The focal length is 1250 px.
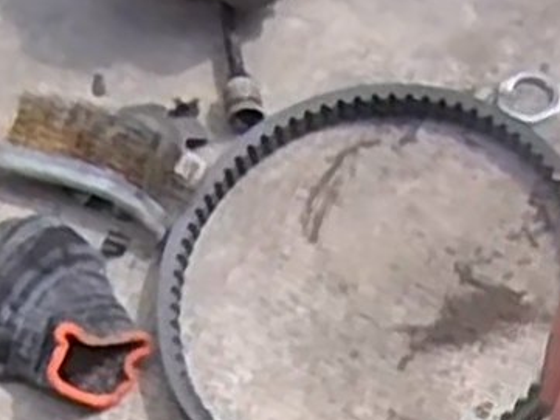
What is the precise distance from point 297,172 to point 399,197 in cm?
6.1

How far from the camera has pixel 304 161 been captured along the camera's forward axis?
2.332 feet

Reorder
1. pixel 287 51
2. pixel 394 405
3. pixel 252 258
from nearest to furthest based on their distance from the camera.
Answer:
pixel 394 405
pixel 252 258
pixel 287 51

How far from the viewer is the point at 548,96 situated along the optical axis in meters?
0.71

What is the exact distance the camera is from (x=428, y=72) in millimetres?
732

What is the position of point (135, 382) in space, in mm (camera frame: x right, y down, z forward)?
(-72, 86, 637)

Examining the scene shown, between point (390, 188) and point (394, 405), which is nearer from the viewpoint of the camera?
point (394, 405)

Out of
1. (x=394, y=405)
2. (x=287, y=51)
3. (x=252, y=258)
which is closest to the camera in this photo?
(x=394, y=405)

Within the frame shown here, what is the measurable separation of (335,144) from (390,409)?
0.17 metres

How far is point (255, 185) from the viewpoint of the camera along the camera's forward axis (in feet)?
2.33

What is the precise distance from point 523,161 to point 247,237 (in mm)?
158

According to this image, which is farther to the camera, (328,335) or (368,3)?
(368,3)

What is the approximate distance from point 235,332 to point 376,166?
127 mm

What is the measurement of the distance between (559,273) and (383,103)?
0.14 m

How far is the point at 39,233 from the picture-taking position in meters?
0.66

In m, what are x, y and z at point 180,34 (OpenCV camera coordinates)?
(-0.062, -0.109, 0.786)

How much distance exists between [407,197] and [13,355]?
0.730ft

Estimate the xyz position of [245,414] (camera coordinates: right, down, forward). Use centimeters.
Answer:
(-1.6, 10.1, 62.3)

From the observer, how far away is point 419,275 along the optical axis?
0.66 metres

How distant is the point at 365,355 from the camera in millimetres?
637

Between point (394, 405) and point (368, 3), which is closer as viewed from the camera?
point (394, 405)

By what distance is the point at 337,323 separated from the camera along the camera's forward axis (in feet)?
2.13

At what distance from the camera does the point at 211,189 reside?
0.69 m
